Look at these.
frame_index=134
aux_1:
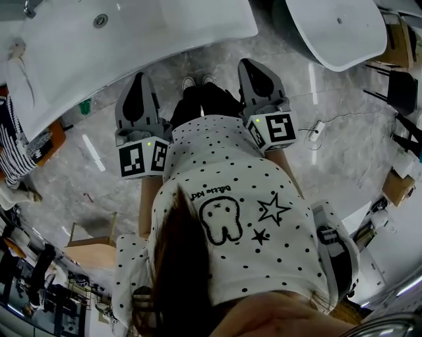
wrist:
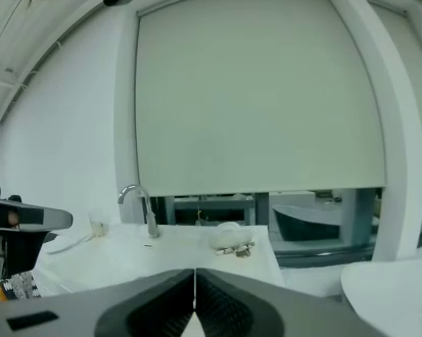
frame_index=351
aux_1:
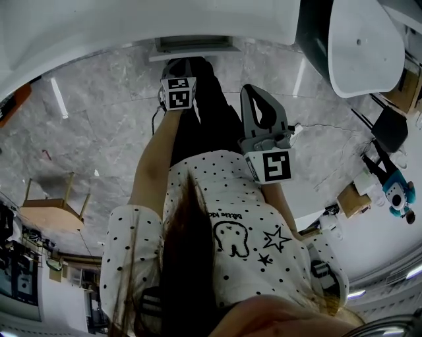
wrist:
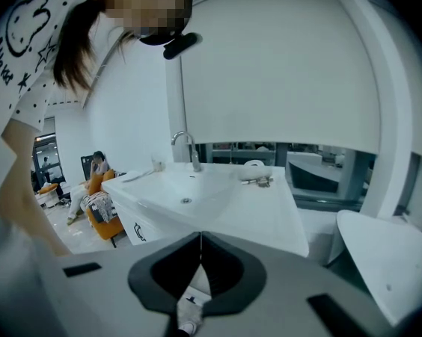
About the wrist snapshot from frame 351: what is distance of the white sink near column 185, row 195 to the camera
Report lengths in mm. Approximately 544 millimeters.
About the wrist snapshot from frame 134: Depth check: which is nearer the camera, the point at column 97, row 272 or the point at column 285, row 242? The point at column 97, row 272, I think.
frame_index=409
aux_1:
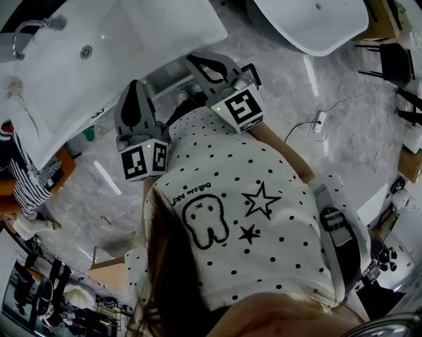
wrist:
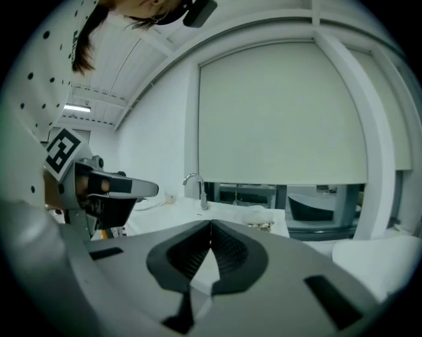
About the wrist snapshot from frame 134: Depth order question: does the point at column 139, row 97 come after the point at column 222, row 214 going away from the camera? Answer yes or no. no
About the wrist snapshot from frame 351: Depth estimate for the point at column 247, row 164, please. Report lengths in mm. Its depth is about 544 millimeters.
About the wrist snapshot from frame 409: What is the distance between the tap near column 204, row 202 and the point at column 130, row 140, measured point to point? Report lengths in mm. roughly 2138 millimeters
